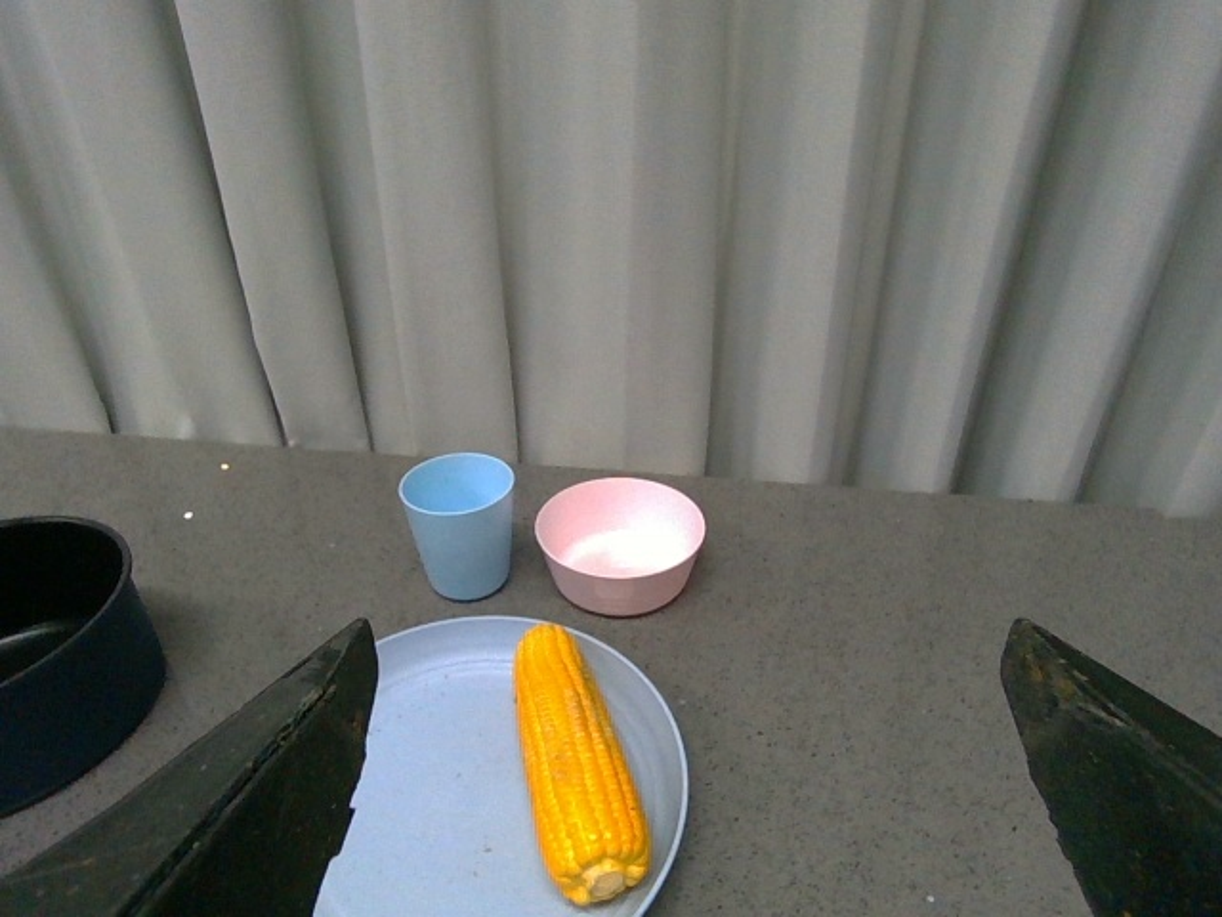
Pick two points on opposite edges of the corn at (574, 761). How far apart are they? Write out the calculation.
True size: about 4.8 cm
Opposite edges: (527, 777), (621, 747)
Size in the image = sqrt((621 - 527)^2 + (777 - 747)^2) = 99 px
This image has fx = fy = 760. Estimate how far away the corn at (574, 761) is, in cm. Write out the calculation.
Depth = focal length * true size / size in the image = 760 * 4.8 / 99 = 36.8 cm
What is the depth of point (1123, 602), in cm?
53.4
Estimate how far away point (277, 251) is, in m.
0.61
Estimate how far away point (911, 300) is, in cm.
61.5
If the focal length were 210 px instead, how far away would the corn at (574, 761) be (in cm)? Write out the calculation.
Depth = focal length * true size / size in the image = 210 * 4.8 / 99 = 10.2 cm
